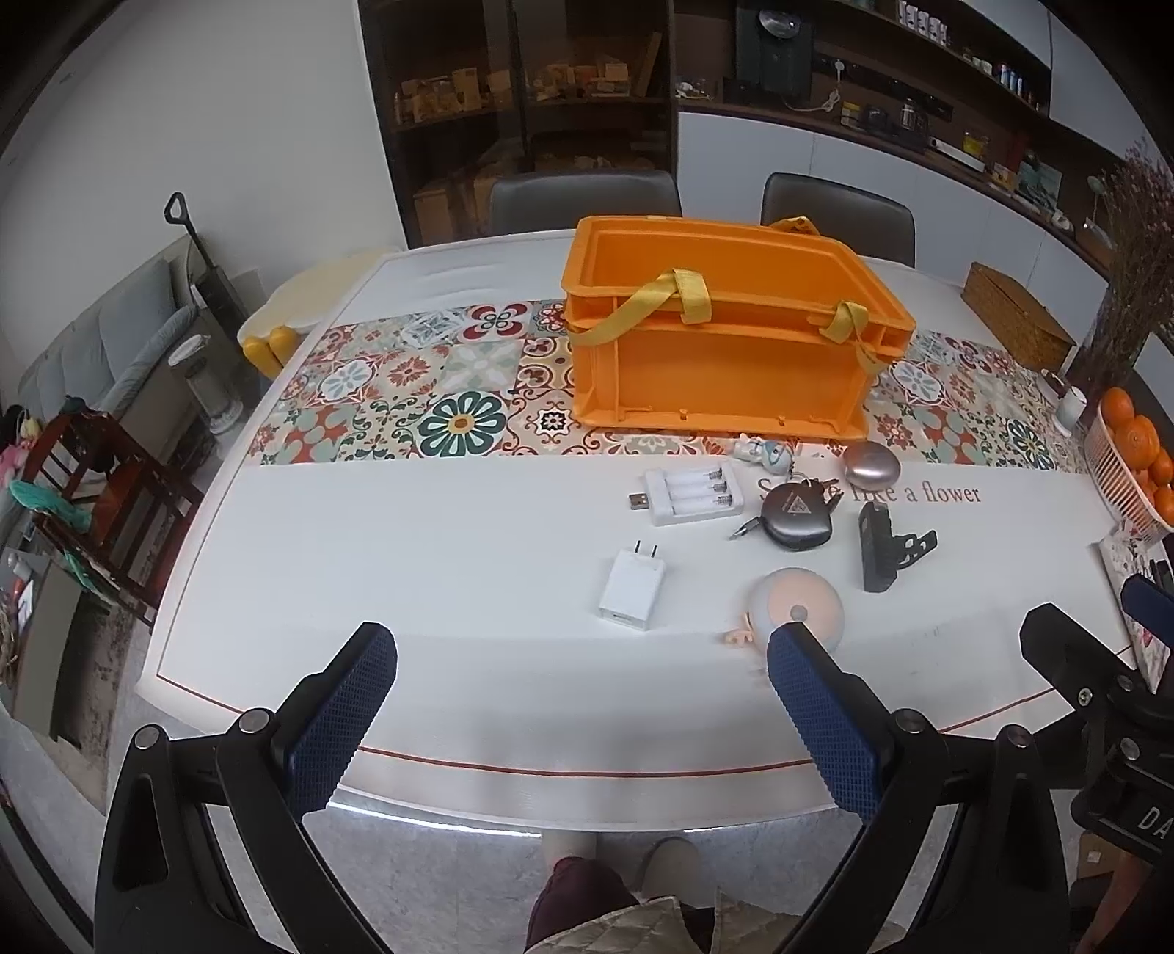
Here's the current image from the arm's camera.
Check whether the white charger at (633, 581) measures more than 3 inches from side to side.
nope
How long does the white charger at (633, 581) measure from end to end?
Approximately 1.9 inches.
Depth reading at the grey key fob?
Depth: 12.4 inches.
